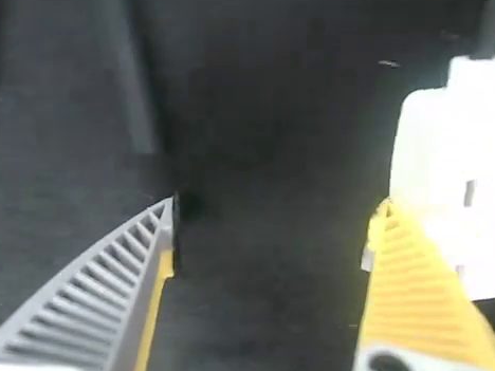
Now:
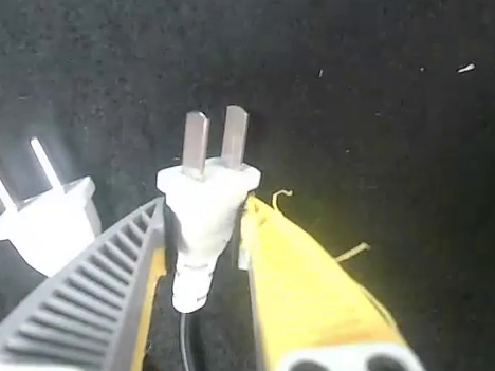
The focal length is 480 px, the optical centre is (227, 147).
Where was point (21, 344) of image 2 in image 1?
on the gripper
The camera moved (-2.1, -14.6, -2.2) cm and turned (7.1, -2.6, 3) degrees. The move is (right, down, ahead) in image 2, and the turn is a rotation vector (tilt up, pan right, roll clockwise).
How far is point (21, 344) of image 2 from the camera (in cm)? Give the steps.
In image 1: it moves with the camera, so can't triangulate
Depth by eye ≈ 8.1 cm
